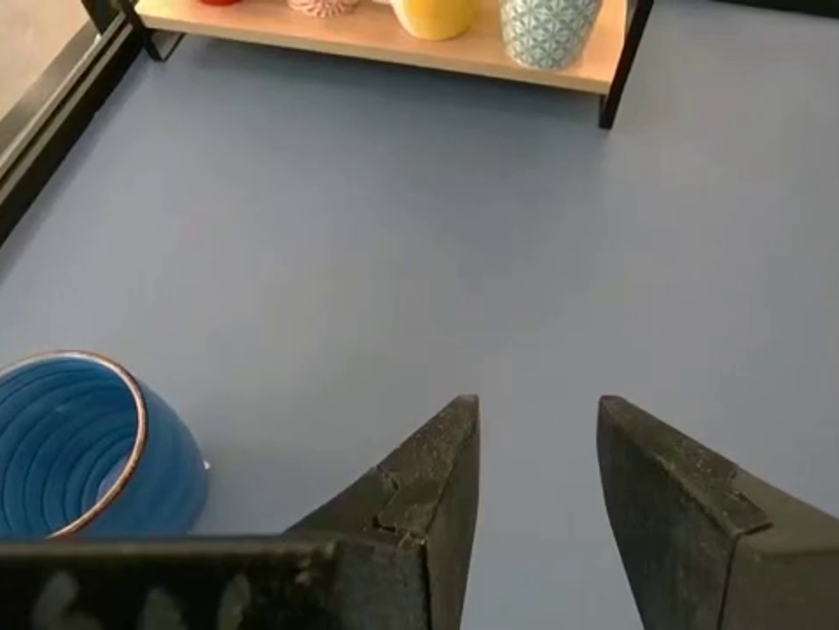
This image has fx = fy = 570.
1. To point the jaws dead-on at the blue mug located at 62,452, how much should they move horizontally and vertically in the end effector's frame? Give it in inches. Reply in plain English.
The alignment correction needed for the blue mug located at 62,452 in gripper coordinates is 9.0in left and 4.1in down.
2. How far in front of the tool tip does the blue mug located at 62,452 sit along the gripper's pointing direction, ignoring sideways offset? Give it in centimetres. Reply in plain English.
Depth-wise, along the approach, the blue mug located at 62,452 lies in front of the fingers by 14.7cm.
